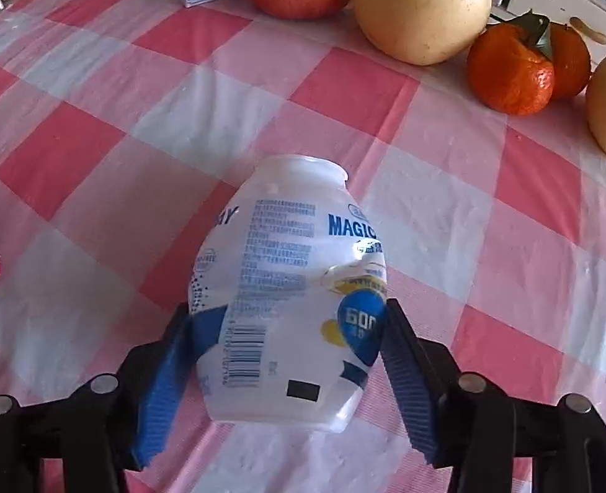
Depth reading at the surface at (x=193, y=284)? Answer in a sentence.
The estimated depth of the surface at (x=193, y=284) from the camera is 11 centimetres.
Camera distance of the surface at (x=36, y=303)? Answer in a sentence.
The scene depth at the surface at (x=36, y=303) is 12 centimetres.
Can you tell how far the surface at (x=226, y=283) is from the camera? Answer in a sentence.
The distance between the camera and the surface at (x=226, y=283) comes out to 11 centimetres.
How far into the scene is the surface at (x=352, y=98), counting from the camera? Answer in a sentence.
From the viewpoint of this photo, the surface at (x=352, y=98) is 18 centimetres away.
